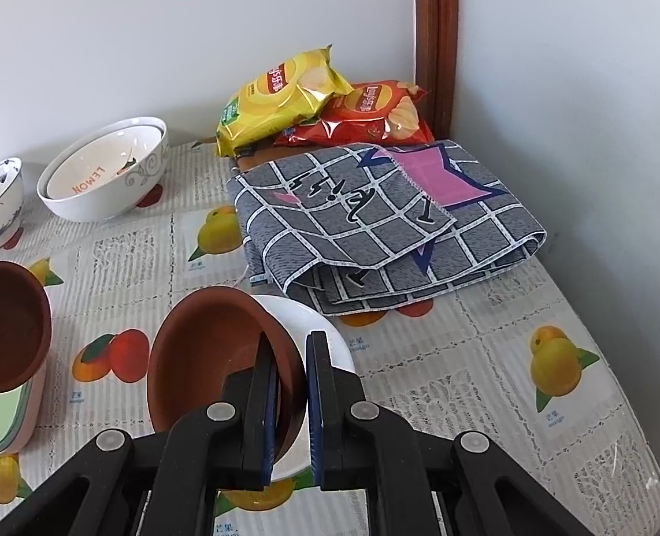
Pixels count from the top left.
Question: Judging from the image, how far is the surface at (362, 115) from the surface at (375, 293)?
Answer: 23.8 centimeters.

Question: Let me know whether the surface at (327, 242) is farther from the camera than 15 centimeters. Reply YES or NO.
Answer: YES.

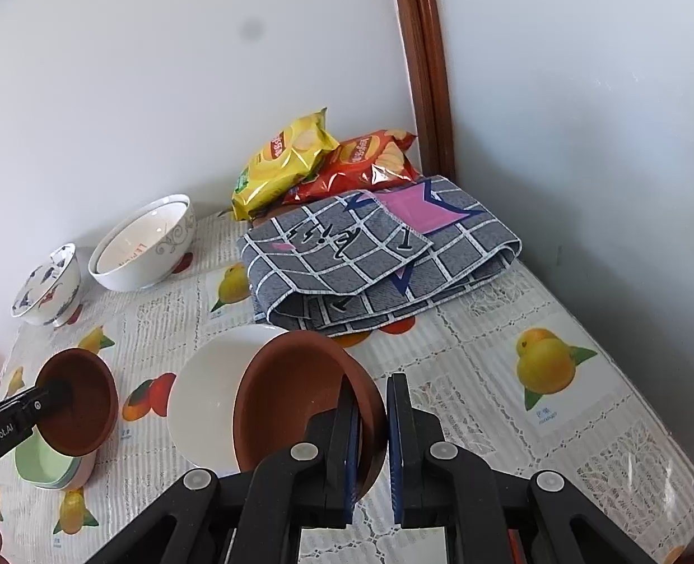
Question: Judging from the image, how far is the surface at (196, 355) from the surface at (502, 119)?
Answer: 49.8 centimeters.

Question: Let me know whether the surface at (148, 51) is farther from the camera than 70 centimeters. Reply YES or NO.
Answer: NO.

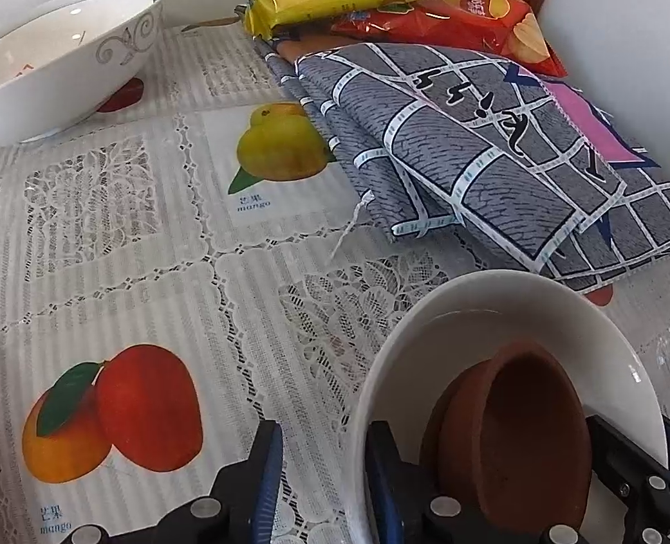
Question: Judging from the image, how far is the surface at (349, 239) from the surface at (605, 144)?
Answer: 22.2 centimeters.

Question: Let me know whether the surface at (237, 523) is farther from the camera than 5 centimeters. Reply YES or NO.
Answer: YES.

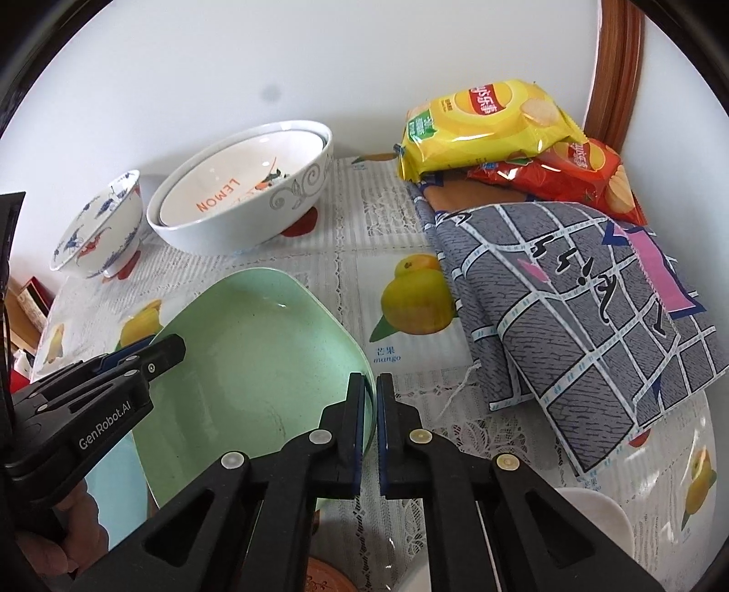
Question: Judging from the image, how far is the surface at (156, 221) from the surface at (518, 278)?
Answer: 29.4 centimeters.

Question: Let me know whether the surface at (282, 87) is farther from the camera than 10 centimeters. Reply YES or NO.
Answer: YES.

